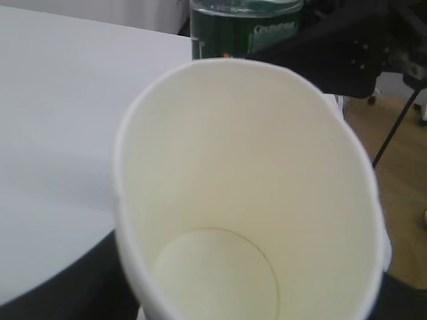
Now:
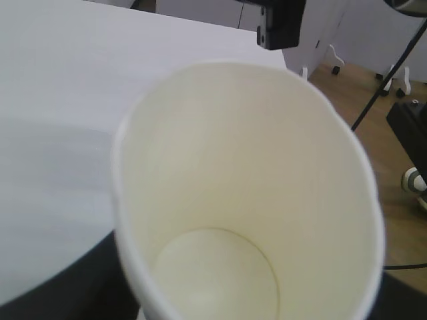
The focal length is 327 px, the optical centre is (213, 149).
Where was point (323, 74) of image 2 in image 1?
[359, 103]
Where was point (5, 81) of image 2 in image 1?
[93, 92]
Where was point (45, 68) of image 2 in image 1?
[123, 83]
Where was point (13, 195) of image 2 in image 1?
[110, 177]
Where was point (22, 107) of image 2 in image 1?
[109, 112]
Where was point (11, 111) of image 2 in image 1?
[101, 115]
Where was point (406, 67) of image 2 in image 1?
out of view
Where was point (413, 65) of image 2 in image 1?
out of view
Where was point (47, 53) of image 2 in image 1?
[124, 71]
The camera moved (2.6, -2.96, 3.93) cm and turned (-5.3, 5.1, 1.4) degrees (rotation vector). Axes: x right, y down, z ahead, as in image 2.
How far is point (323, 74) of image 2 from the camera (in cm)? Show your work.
In image 1: (359, 103)
Lens distortion: small
Without the rotation = (359, 103) rotated by (5.3, -5.1, -1.4) degrees = (326, 71)
Shift in x = 326 − 323 = 3 px, too small to triangulate
Estimated depth ≈ 192.1 cm
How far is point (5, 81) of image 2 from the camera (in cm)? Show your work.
In image 1: (93, 92)
Lens distortion: small
Without the rotation = (93, 92) rotated by (5.3, -5.1, -1.4) degrees = (54, 61)
Shift in x = 54 − 5 = 49 px
Pixels from centre = 54 − 213 = -159 px
Depth = (focal length × move right − pixels from centre × move ahead) / shift = (327 × 2.6 − (-159) × 3.93) / 49 = (850.2 − (-624.87)) / 49 = 1475.07 / 49 = 30.1 cm
